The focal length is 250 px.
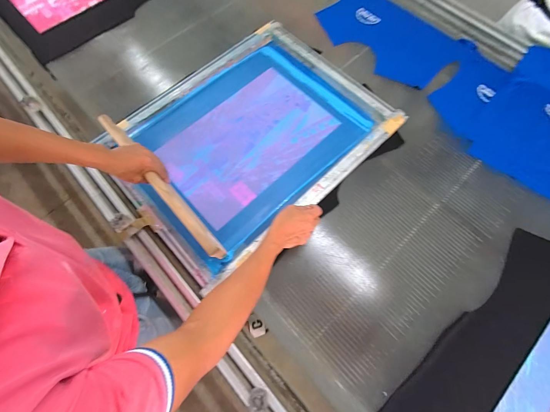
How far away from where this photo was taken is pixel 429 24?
2.872 feet

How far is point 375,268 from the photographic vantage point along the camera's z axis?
2.029 feet

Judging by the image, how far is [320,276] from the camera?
60.9cm

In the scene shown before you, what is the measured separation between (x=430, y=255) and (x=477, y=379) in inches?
10.42

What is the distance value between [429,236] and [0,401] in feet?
2.443

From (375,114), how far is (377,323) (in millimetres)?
578

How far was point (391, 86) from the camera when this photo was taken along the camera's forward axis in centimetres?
81.4

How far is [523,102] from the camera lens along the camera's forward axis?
766mm

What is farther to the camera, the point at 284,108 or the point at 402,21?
the point at 402,21

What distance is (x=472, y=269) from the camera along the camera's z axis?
602 mm

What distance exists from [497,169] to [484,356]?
1.603 ft

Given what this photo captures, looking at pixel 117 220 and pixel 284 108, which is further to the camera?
pixel 284 108

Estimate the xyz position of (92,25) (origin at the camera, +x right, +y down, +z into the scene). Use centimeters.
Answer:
(-61.3, -60.5, 83.2)

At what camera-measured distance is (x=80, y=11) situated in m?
0.834

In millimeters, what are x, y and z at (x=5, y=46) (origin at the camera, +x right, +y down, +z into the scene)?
(-857, -506, 788)

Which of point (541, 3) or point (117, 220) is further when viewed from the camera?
point (541, 3)

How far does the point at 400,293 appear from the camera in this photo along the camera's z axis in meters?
0.596

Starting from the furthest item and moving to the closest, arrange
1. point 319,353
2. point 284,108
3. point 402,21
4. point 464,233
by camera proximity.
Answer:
point 402,21
point 284,108
point 464,233
point 319,353

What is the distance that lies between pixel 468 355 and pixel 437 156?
495 mm

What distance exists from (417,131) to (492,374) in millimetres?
610

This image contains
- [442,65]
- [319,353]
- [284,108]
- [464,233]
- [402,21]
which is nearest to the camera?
[319,353]

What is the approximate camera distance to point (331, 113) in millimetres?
760

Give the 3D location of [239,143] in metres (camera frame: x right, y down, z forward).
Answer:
(-0.103, -0.182, 0.723)
